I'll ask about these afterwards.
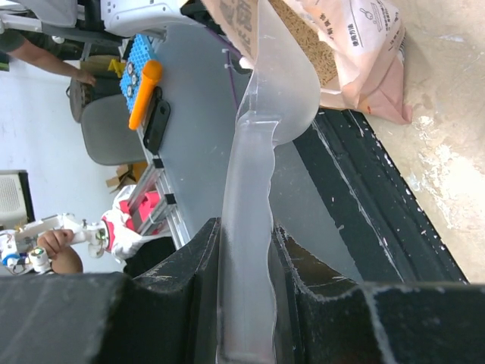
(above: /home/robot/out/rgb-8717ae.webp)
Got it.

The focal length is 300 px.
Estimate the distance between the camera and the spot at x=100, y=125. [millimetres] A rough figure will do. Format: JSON {"estimate_mm": 1359}
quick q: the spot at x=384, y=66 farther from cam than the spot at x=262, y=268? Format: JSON {"estimate": true}
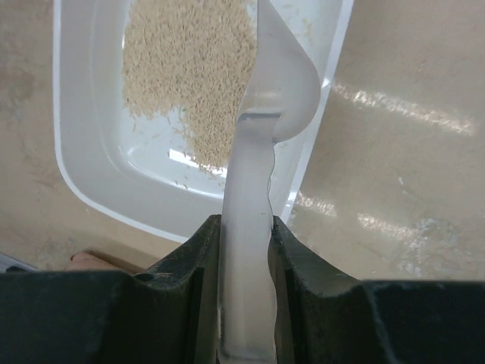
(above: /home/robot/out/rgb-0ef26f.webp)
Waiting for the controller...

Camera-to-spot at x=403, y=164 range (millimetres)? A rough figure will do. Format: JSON {"estimate_mm": 329}
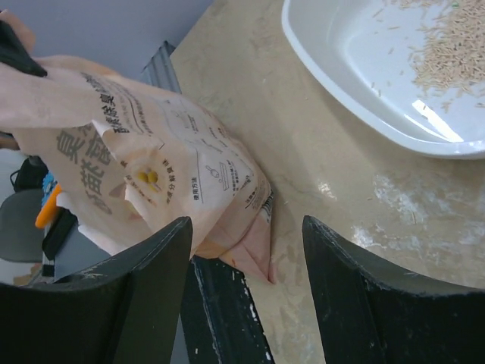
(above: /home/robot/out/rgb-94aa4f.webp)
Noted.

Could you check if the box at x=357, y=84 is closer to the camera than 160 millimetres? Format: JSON {"estimate": false}
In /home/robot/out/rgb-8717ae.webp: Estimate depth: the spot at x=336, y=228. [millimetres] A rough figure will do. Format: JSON {"estimate_mm": 425}
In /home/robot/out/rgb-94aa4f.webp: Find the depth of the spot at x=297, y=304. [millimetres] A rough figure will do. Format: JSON {"estimate_mm": 297}
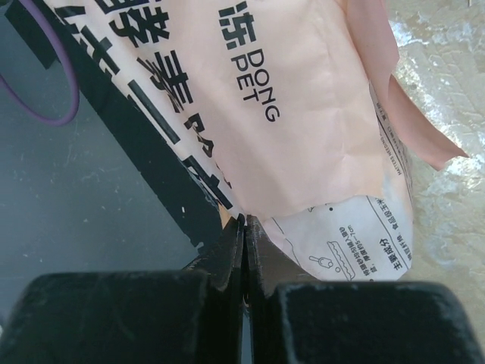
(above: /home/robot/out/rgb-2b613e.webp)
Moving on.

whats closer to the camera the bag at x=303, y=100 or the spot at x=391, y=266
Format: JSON {"estimate": "bag at x=303, y=100"}
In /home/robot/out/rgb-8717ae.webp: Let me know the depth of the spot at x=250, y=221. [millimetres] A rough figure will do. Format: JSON {"estimate_mm": 127}
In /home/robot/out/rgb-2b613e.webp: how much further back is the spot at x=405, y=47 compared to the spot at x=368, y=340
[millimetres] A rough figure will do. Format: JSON {"estimate_mm": 187}
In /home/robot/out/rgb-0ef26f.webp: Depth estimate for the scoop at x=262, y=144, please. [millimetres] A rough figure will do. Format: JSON {"estimate_mm": 141}
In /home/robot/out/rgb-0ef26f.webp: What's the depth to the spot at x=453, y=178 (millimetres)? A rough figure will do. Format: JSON {"estimate_mm": 321}
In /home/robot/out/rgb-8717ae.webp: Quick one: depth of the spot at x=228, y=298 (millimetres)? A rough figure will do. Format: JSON {"estimate_mm": 113}
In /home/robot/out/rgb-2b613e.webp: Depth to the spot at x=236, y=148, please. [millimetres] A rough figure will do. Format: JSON {"estimate_mm": 137}
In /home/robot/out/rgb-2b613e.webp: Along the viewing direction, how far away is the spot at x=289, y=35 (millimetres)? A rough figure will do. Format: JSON {"estimate_mm": 123}
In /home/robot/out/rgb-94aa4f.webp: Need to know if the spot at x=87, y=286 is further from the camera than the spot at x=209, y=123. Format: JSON {"estimate": false}
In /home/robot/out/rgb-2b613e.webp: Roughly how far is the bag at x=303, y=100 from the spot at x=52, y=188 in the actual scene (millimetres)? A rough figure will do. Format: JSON {"estimate_mm": 326}
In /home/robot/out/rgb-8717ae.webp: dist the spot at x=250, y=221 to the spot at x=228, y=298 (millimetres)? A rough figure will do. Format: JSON {"estimate_mm": 32}
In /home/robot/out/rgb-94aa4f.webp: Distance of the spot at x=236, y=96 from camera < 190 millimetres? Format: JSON {"estimate": false}
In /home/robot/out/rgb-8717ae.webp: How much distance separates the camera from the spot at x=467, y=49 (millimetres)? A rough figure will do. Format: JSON {"estimate_mm": 298}
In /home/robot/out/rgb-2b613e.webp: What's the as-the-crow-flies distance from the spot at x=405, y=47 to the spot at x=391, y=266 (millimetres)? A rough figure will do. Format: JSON {"estimate_mm": 160}
